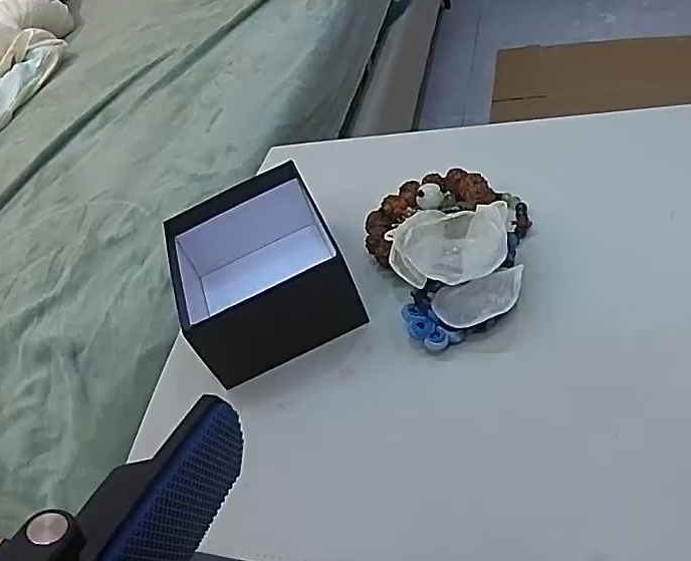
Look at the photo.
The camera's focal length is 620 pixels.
### Is it the case that the surface at (545,297) is closer to the camera than the surface at (610,53)?
Yes

### what depth is the surface at (149,511) at
Answer in millimetres. Just the number.
83

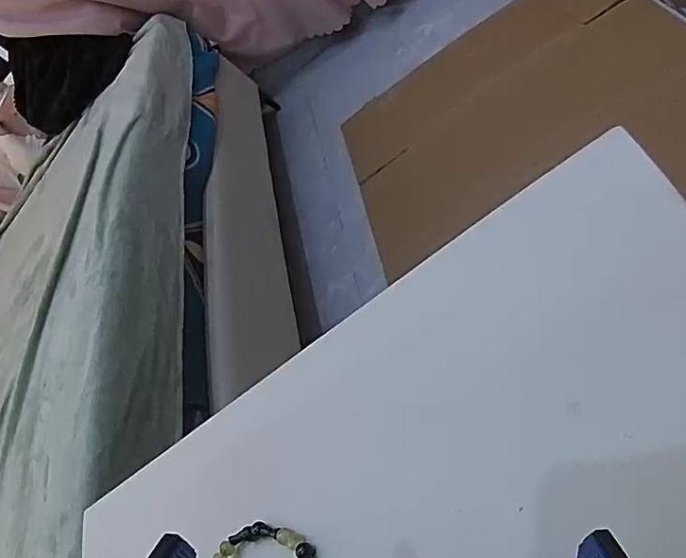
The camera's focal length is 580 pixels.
### Is it the case that the surface at (321,217) is closer to the camera than the surface at (535,130)?
No

### what depth is the surface at (608,88) at
Answer in millimetres. Just the number.
854

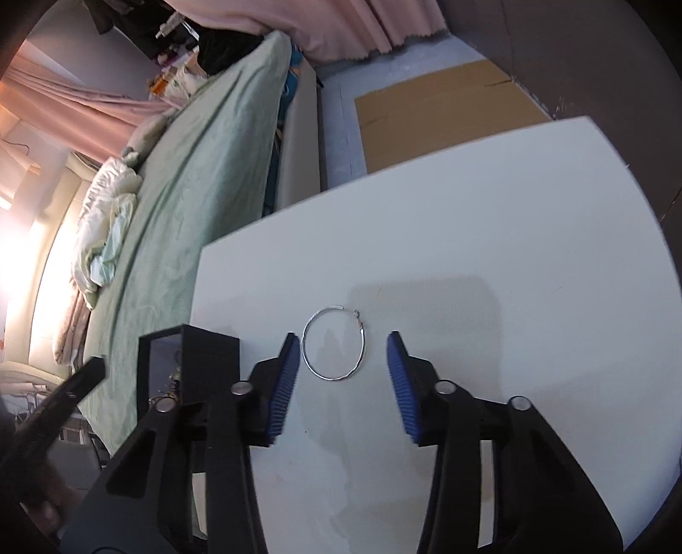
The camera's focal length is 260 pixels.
### Is it the case that the surface at (445,402) is closer to the camera than the surface at (160,105)?
Yes

### what depth is the surface at (449,275) at
Answer in millimetres. Just the number.
153

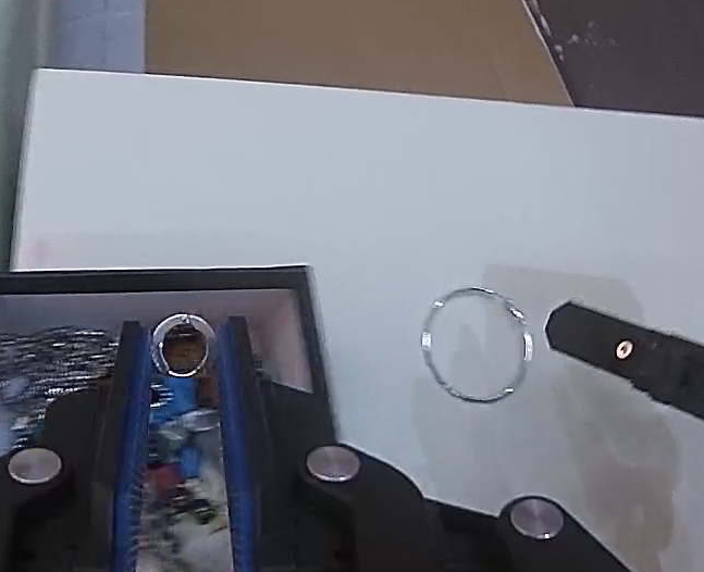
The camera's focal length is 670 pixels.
### Is it the case that the surface at (180,137) is closer to the camera than the surface at (335,15)?
Yes

### what depth is the surface at (209,138) at
Answer in millimetres. Just the number.
288

